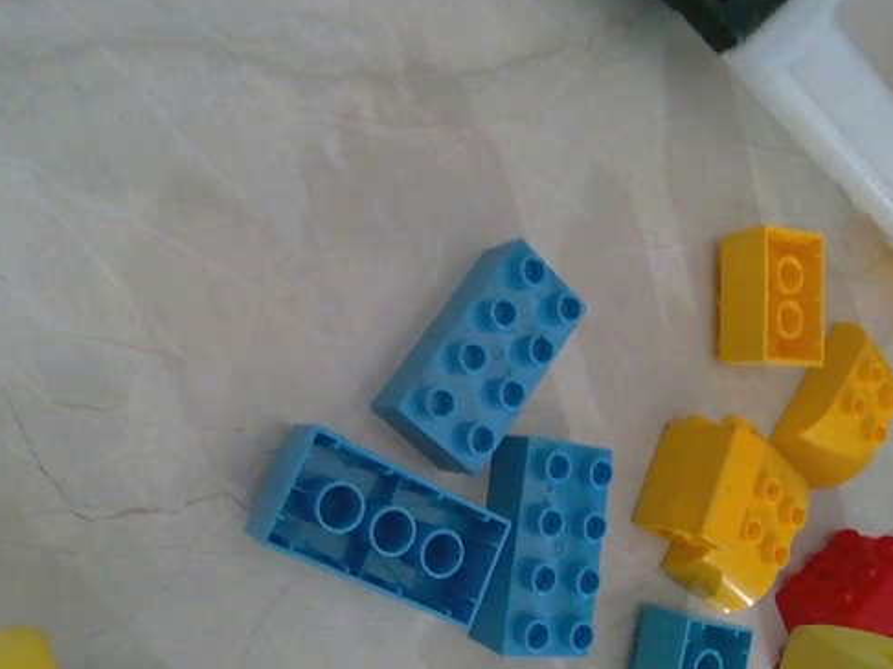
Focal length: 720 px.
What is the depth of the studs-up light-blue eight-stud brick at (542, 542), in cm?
20.2
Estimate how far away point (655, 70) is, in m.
0.26
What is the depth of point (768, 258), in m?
0.26
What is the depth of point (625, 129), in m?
0.25
